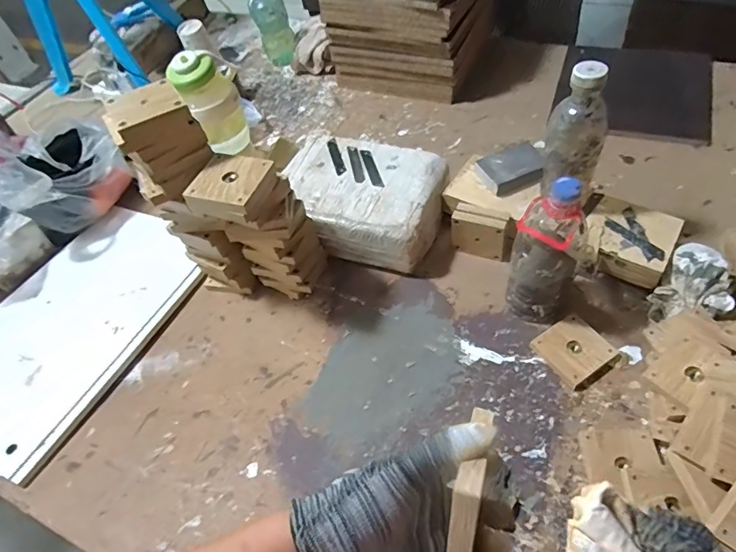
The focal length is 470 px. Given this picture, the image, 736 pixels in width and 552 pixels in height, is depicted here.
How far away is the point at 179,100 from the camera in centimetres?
55.9

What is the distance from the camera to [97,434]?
645mm

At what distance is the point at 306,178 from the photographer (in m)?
0.788

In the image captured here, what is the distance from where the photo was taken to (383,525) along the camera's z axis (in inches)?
11.06

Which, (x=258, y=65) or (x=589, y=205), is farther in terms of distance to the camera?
(x=258, y=65)

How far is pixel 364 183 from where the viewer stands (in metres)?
0.756

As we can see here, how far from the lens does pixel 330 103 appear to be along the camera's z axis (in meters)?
1.088

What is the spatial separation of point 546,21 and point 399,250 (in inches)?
34.52

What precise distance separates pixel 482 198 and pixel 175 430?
1.841ft

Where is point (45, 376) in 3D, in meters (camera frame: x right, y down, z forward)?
(-0.467, 0.147, 0.702)

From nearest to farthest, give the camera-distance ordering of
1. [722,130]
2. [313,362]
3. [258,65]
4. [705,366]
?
[705,366]
[313,362]
[722,130]
[258,65]

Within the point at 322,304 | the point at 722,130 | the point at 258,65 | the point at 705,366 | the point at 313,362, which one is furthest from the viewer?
the point at 258,65

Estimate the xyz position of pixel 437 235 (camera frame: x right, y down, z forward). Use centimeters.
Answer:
(12.1, -7.0, 79.9)

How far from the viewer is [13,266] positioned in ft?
2.657

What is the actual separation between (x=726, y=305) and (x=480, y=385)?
341mm

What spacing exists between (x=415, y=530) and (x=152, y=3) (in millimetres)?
1397

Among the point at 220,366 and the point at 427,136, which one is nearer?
the point at 220,366

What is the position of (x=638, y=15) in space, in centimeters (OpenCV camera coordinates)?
(99.8, -95.9, 166.7)

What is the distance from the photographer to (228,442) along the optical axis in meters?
0.613

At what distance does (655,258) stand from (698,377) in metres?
0.170

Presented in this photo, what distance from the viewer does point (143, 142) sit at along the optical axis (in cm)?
55.4

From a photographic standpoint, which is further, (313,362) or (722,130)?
(722,130)

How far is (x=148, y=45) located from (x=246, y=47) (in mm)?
263
